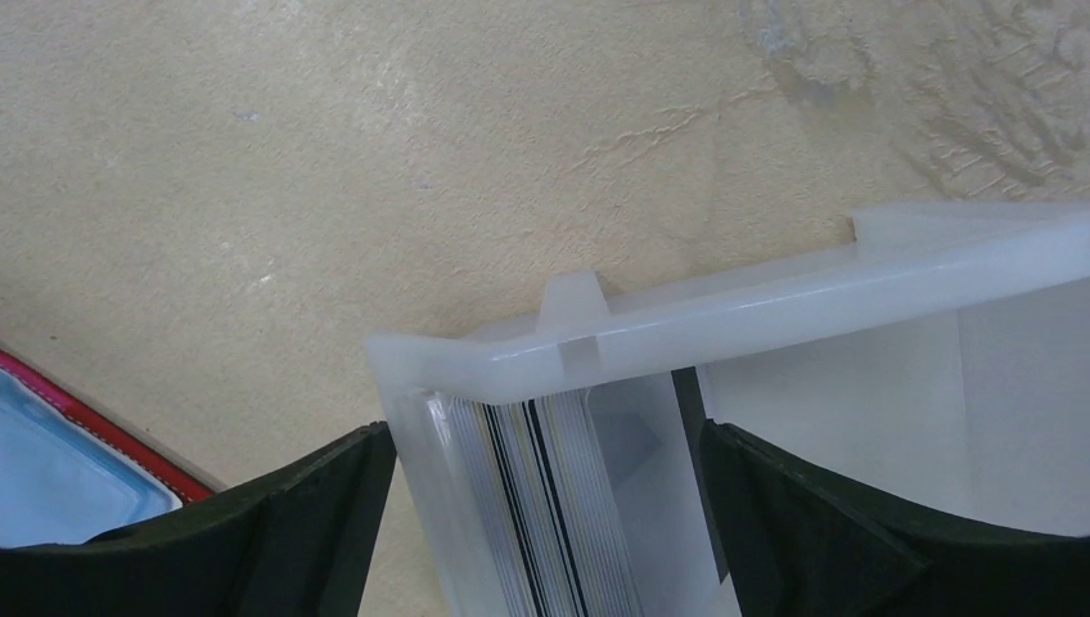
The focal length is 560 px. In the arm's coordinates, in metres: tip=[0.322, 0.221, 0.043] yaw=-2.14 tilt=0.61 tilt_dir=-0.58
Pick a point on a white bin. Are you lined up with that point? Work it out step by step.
White bin: pixel (887, 350)
Spot straight below the gripper: (548, 379)
Gap right in the image ≈ 0.108 m
Gap up in the image ≈ 0.008 m
Image right, in the arm's axes = (cos(yaw), sin(yaw)) = (cos(-2.14), sin(-2.14)) = (-0.539, -0.842)
Image up, in the arm's axes = (-sin(yaw), cos(yaw)) = (0.842, -0.539)
Move = gap right × image right + gap up × image up = 0.108 × (-0.539, -0.842) + 0.008 × (0.842, -0.539) = (-0.051, -0.095) m
Target = tip + move = (0.322, 0.221) + (-0.051, -0.095) = (0.271, 0.126) m
Distance to move = √((-0.051)² + (-0.095)²) = 0.108 m
Lined up (within 0.02 m)? 0.108 ≥ 0.02, so no
